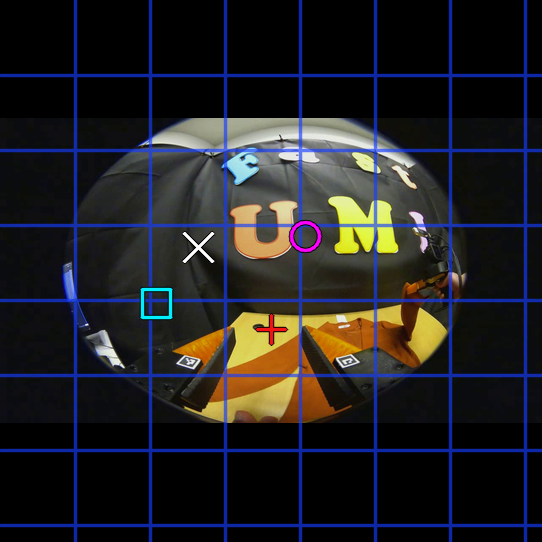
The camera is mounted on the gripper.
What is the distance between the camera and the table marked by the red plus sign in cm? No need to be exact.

55cm

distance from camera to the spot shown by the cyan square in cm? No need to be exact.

48cm

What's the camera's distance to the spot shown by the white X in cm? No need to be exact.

62cm

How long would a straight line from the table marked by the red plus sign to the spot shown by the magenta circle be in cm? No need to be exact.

47cm

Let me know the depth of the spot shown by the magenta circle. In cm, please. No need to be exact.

54cm

